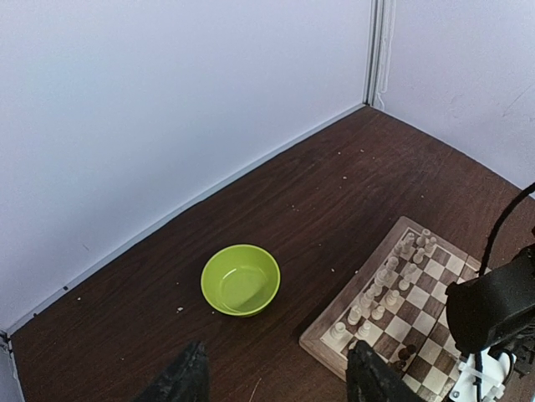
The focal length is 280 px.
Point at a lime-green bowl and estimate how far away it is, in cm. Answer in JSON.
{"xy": [240, 280], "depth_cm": 42.4}
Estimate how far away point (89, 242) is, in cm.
45.7
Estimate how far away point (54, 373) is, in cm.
32.0
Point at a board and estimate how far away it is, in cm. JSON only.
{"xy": [415, 322], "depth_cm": 34.4}
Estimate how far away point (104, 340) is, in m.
0.369
